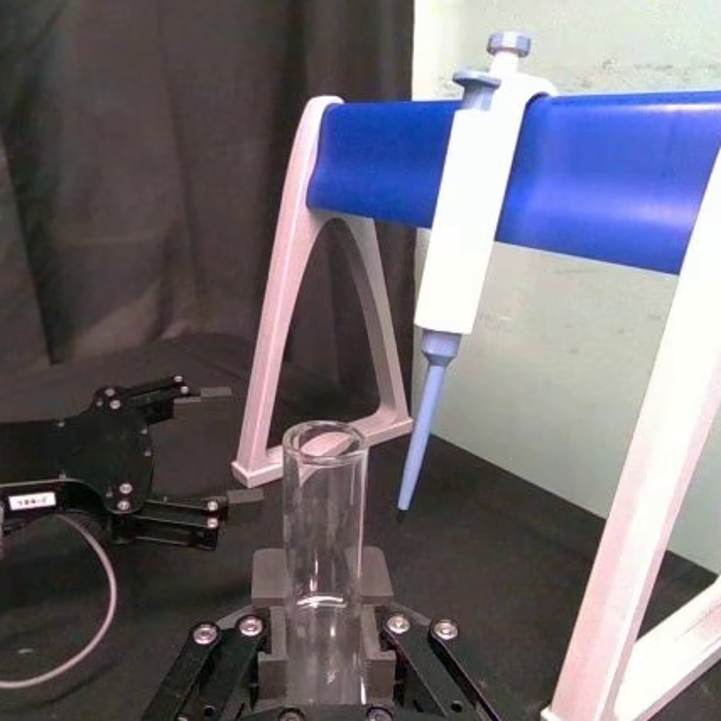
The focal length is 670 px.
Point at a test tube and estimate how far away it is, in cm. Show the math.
Position in the image: (330, 593)
Edge pixels: (286, 562), (360, 562)
Apparent size = 360 - 286 = 74 px
Physical size: about 1.6 cm
Distance from the camera = focal length * physical size / apparent size = 670 * 1.6 / 74 = 14.5 cm
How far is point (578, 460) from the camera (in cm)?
80.1
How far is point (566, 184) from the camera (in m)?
0.294
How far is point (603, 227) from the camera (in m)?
0.279
